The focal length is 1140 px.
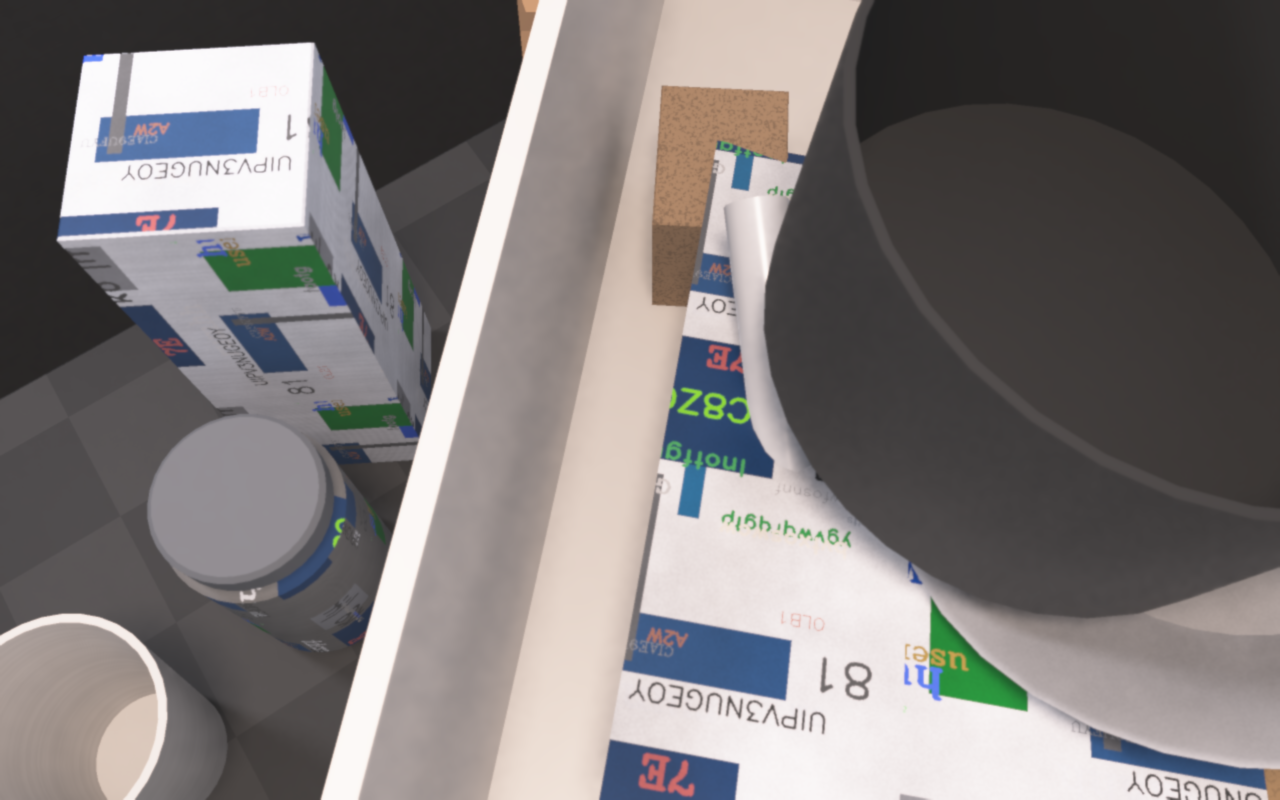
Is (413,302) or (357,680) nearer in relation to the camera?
(357,680)

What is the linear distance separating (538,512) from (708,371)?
0.337 ft

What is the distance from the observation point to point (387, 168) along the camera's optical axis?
0.983 metres

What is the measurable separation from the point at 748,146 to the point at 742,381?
126 millimetres

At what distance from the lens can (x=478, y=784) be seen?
448 millimetres

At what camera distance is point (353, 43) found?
2.758 ft

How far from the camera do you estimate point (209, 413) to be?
54.9cm

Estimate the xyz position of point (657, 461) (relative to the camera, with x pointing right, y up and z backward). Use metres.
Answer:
(0.008, -0.029, -0.534)

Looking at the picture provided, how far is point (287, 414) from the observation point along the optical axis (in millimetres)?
476

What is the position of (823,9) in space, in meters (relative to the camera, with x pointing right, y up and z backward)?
(0.102, 0.217, -0.633)

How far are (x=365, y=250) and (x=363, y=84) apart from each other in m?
0.507

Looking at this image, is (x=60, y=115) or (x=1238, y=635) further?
(x=60, y=115)

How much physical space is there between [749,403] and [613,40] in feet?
0.545

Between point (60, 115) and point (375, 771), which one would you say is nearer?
point (375, 771)

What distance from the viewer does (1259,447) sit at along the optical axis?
1.246 ft

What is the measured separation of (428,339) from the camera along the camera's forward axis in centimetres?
55.4

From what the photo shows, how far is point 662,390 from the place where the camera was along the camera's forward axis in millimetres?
547

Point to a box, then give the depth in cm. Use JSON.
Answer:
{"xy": [250, 241], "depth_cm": 34.8}
